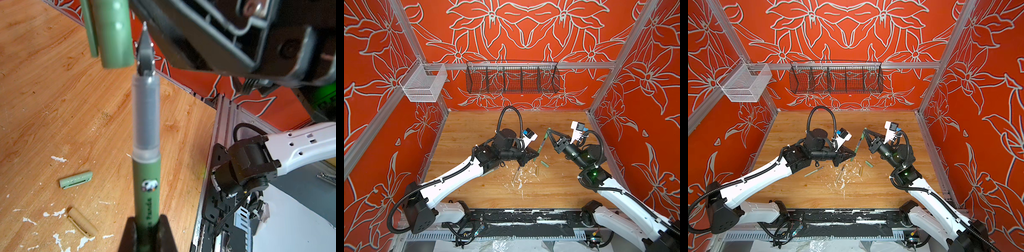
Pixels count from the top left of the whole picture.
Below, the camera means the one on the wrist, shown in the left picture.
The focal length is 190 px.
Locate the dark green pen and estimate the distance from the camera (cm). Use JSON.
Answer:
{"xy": [145, 189], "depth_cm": 8.2}

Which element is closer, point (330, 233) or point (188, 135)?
point (188, 135)

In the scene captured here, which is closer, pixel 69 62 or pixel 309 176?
pixel 69 62

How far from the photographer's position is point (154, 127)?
77 mm

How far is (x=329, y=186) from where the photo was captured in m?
0.676

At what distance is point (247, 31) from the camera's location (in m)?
0.090

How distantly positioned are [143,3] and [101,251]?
0.342 metres

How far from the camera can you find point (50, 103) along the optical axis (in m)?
0.390

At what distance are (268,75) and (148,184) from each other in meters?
0.070

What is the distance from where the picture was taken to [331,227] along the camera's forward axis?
1.890 feet

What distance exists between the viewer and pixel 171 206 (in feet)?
1.309

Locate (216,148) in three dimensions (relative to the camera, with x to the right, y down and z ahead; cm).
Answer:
(12.5, 5.6, 53.6)

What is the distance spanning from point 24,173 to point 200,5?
36.9 cm

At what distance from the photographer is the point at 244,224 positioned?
18.06 inches

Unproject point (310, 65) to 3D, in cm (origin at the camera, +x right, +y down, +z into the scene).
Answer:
(6.2, -2.5, 9.3)

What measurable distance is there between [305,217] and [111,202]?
503 mm

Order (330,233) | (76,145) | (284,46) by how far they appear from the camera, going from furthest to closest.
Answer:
(330,233) → (76,145) → (284,46)

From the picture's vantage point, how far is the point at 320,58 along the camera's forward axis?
0.297ft
